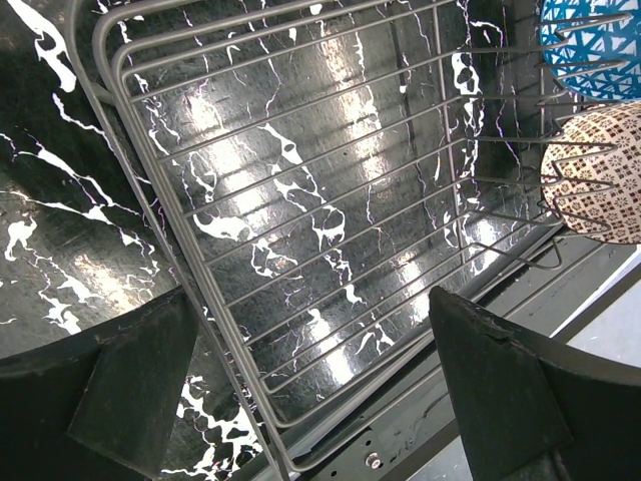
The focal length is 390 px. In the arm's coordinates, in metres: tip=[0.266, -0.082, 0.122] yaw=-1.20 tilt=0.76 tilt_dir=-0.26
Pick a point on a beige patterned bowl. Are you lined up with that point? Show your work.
Beige patterned bowl: pixel (615, 207)
Spot straight below the gripper: (229, 231)
Error right in the image ≈ 0.323 m
Error up in the image ≈ 0.002 m
Image right, in the arm's axes = (cos(yaw), sin(yaw)) = (cos(-1.20), sin(-1.20)) = (0.362, -0.932)
Image up, in the arm's axes = (-sin(yaw), cos(yaw)) = (0.932, 0.362)
Move = error right × image right + error up × image up = 0.323 × (0.362, -0.932) + 0.002 × (0.932, 0.362) = (0.119, -0.300) m
New position = tip + move = (0.266, -0.082) + (0.119, -0.300) = (0.385, -0.382) m
Length of the move = √(0.119² + (-0.300)²) = 0.323 m
Lined up (within 0.02 m)? 0.323 ≥ 0.02, so no
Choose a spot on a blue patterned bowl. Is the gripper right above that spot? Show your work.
Blue patterned bowl: pixel (611, 40)
Spot straight below the gripper: (229, 231)
Error right in the image ≈ 0.250 m
Error up in the image ≈ 0.125 m
Image right, in the arm's axes = (cos(yaw), sin(yaw)) = (cos(-1.20), sin(-1.20)) = (0.362, -0.932)
Image up, in the arm's axes = (-sin(yaw), cos(yaw)) = (0.932, 0.362)
Move = error right × image right + error up × image up = 0.250 × (0.362, -0.932) + 0.125 × (0.932, 0.362) = (0.207, -0.188) m
New position = tip + move = (0.266, -0.082) + (0.207, -0.188) = (0.473, -0.270) m
Length of the move = √(0.207² + (-0.188)²) = 0.280 m
Lined up (within 0.02 m)? 0.280 ≥ 0.02, so no
